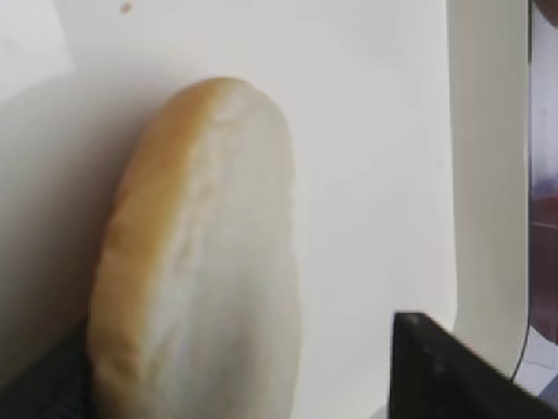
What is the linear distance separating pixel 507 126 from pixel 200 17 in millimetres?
125

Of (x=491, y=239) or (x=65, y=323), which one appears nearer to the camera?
(x=65, y=323)

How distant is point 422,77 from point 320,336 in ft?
0.299

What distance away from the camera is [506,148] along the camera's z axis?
0.776 feet

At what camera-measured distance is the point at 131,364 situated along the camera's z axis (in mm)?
104

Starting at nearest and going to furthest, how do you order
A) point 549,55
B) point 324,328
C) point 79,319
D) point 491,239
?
1. point 79,319
2. point 324,328
3. point 549,55
4. point 491,239

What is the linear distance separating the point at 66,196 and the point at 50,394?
5.8 centimetres

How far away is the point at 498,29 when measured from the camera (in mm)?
223

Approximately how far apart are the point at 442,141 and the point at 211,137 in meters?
0.139

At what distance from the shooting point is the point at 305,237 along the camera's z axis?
19.4 cm

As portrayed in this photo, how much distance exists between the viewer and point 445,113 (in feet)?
0.784

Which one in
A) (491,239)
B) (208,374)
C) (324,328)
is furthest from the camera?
(491,239)

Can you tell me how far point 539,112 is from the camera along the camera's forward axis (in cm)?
23.2

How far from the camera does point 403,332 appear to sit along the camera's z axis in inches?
4.31

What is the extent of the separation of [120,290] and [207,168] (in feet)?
0.087

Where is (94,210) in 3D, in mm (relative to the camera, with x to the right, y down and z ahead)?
(-39, 0, 142)

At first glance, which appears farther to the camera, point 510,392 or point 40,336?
point 40,336

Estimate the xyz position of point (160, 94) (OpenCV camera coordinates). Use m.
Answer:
(-0.026, -0.026, 0.150)

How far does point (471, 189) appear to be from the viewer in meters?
0.248

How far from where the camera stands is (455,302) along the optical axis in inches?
10.45

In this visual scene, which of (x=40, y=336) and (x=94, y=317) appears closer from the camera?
(x=94, y=317)

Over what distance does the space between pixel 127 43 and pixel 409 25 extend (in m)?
0.106

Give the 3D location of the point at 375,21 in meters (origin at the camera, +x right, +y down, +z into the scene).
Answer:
(0.029, -0.056, 0.202)
